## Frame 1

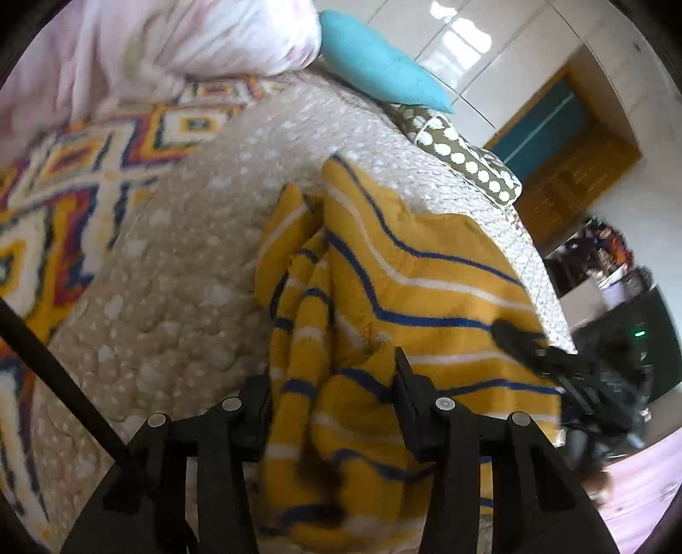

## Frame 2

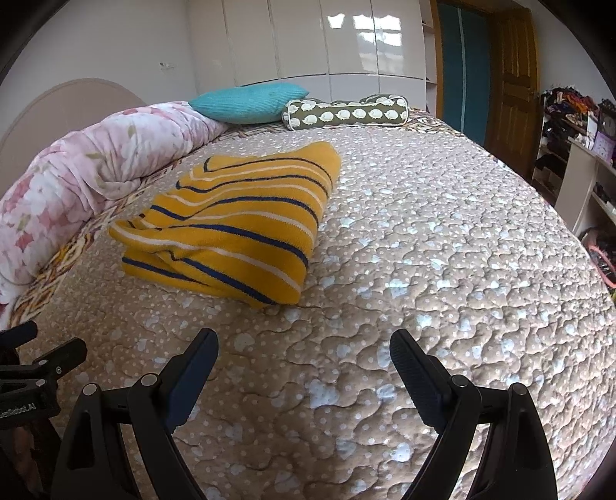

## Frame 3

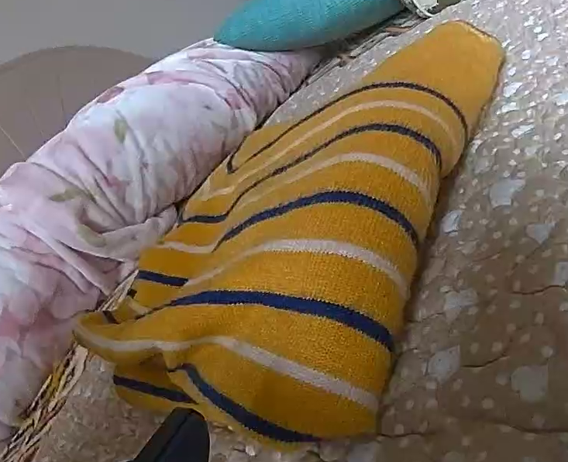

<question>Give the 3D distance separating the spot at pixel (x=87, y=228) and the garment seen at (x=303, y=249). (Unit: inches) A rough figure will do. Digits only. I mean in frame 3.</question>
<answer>21</answer>
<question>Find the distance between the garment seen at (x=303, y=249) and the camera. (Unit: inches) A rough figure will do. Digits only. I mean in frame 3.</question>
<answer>7</answer>
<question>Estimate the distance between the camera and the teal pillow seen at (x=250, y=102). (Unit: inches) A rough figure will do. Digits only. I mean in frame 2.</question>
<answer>26</answer>
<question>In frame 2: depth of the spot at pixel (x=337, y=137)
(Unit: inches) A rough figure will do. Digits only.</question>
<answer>21</answer>
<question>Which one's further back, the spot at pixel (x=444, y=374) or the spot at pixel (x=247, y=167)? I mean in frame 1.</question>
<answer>spot at pixel (x=247, y=167)</answer>
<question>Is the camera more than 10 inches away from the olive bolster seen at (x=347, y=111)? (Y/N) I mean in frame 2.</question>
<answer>Y</answer>
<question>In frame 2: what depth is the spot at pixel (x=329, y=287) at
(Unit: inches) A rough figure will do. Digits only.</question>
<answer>7</answer>
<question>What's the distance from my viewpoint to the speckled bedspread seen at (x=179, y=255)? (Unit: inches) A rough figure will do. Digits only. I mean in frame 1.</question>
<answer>5</answer>
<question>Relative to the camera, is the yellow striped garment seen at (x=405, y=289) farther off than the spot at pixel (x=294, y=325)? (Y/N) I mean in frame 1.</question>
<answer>Y</answer>
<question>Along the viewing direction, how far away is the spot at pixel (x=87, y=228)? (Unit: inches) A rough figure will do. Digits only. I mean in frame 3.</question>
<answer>25</answer>
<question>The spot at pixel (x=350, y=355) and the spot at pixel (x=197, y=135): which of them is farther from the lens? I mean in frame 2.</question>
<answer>spot at pixel (x=197, y=135)</answer>
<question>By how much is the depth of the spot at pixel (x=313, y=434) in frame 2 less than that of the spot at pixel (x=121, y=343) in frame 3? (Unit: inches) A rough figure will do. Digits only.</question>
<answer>5</answer>
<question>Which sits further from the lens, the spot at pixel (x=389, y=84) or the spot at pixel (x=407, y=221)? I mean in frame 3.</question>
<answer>spot at pixel (x=389, y=84)</answer>
